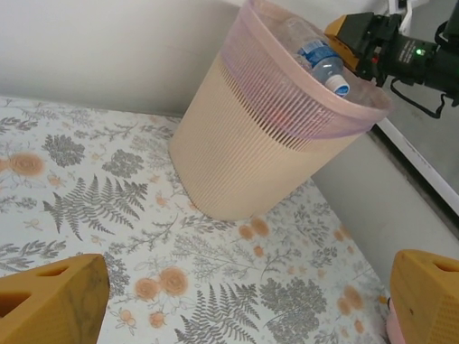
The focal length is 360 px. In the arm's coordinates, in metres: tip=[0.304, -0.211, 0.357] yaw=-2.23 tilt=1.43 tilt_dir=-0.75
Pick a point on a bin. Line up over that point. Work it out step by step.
Bin: pixel (262, 124)
Where the gripper would land: below the picture
Error right in the picture ≈ 0.110 m
Error up in the picture ≈ 0.342 m
Picture right, in the arm's axes = (cos(yaw), sin(yaw)) = (cos(-2.23), sin(-2.23)) = (-0.612, -0.790)
Picture up, in the arm's axes = (-sin(yaw), cos(yaw)) = (0.790, -0.612)
Move = error right * picture right + error up * picture up = 0.110 * (-0.612, -0.790) + 0.342 * (0.790, -0.612) = (0.203, -0.296) m
Goal = tip + move = (0.304, -0.211) + (0.203, -0.296) = (0.507, -0.507) m
Distance to move = sqrt(0.203^2 + (-0.296)^2) = 0.359 m
Lined up before moving (within 0.02 m)? 0.359 >= 0.02, so no
